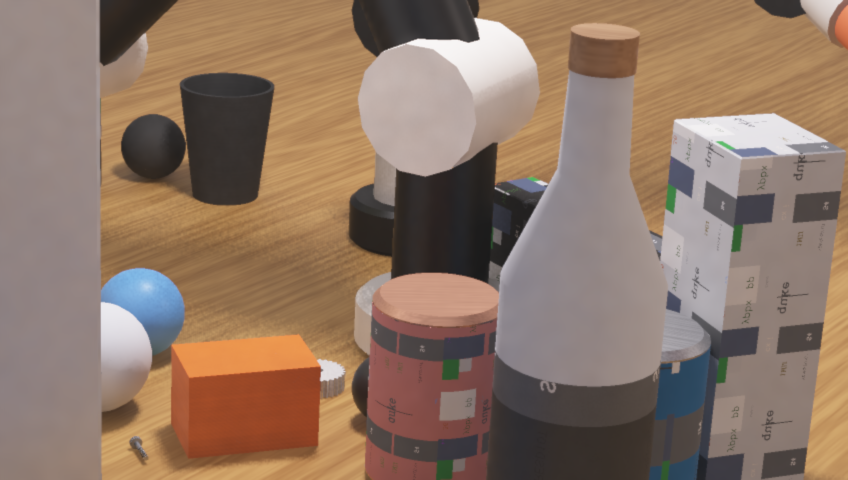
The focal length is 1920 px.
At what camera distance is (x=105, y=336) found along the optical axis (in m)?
1.11

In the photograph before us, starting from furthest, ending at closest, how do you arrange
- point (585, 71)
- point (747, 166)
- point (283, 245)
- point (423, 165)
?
point (283, 245)
point (423, 165)
point (747, 166)
point (585, 71)

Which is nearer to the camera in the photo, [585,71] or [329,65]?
[585,71]

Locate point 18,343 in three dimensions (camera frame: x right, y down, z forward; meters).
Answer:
(-0.199, 0.051, 0.941)

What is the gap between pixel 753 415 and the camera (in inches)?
41.19

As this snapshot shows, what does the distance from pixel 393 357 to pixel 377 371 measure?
0.02 metres

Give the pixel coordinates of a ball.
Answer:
(153, 146)

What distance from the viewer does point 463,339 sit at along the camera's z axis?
40.42 inches

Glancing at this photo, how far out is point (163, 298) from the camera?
47.37 inches

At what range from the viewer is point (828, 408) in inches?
47.56

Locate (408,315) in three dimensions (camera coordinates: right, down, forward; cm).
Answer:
(-0.8, 4.0, 102.7)

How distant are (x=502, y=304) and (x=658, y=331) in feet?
0.23

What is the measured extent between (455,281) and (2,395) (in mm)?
266

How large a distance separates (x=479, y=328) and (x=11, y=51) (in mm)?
293

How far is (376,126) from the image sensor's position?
119.7 centimetres

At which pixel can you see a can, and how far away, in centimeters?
[430,378], 103.2 centimeters

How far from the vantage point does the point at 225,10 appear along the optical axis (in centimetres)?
216.0

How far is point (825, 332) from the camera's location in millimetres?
1330

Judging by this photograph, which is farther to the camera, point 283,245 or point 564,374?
point 283,245
